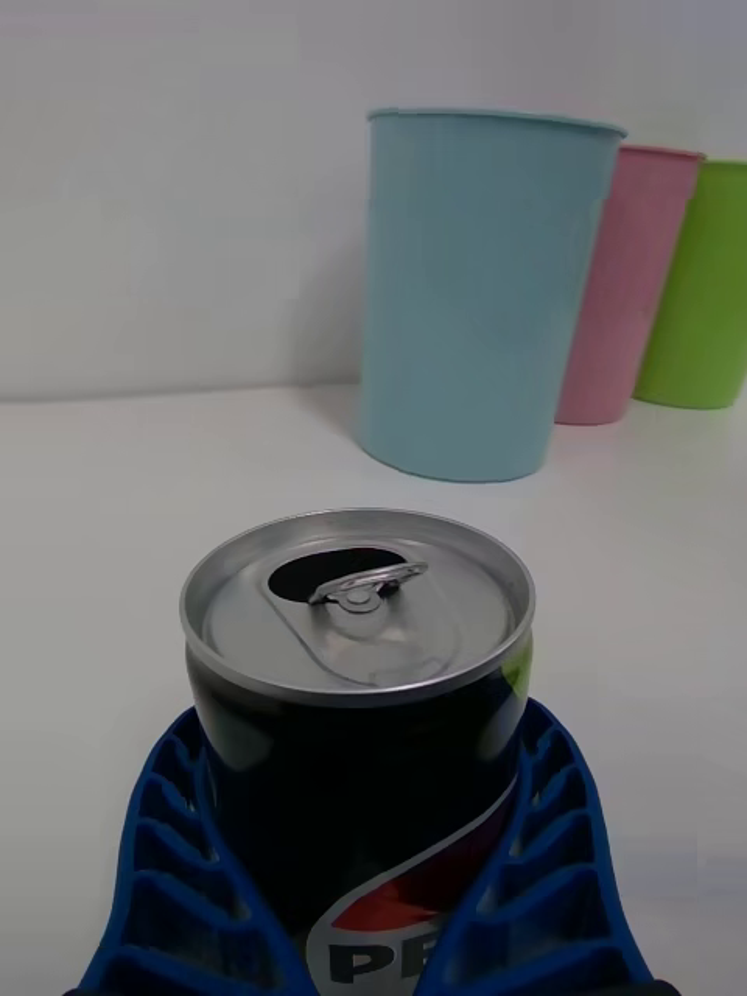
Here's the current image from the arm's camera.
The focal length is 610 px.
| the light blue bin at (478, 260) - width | 14.3 cm |
